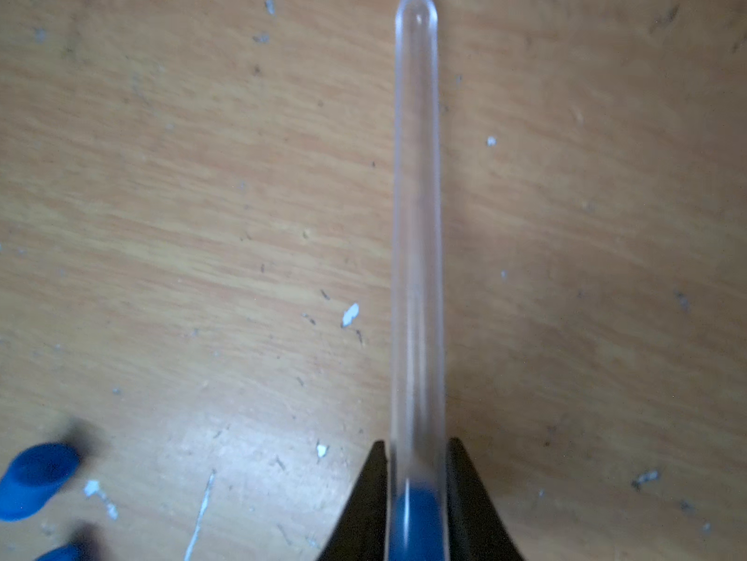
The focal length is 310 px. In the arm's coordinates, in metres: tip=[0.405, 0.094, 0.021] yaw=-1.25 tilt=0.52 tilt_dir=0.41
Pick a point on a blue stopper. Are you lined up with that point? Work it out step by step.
Blue stopper: at (44, 466)
Spot straight below the gripper: (411, 457)
Offset right in the image ≈ -0.122 m
Offset up in the image ≈ -0.009 m
Image right, in the arm's axes = (cos(yaw), sin(yaw)) = (cos(-1.25), sin(-1.25)) = (0.315, -0.949)
Image up, in the arm's axes = (-sin(yaw), cos(yaw)) = (0.949, 0.315)
Move = offset right * image right + offset up * image up = -0.122 * (0.315, -0.949) + (-0.009) * (0.949, 0.315) = (-0.047, 0.113) m
New position = tip + move = (0.405, 0.094) + (-0.047, 0.113) = (0.358, 0.207) m
Distance to move = sqrt((-0.047)^2 + 0.113^2) = 0.122 m
Lined up (within 0.02 m)? 0.122 >= 0.02, so no
